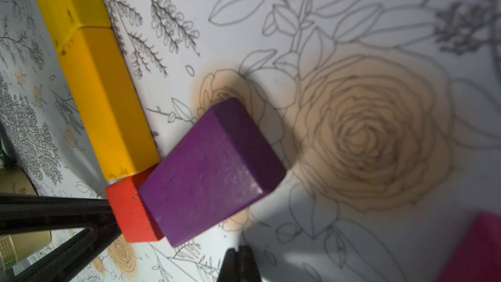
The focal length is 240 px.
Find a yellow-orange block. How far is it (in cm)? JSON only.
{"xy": [90, 57], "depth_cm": 9.8}
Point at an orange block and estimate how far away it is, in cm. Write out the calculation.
Position in the image: (137, 224)
Opposite edges: (131, 176), (137, 242)
Apparent size = sqrt((137 - 131)^2 + (242 - 176)^2) = 66 px
Actual size ≈ 3.2 cm
Depth = focal length * actual size / apparent size = 240 * 3.2 / 66 = 11.6 cm
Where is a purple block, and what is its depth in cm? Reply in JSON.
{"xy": [222, 169], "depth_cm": 7.2}
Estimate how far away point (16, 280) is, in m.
0.10
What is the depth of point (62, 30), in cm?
10.4
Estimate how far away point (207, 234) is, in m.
0.11
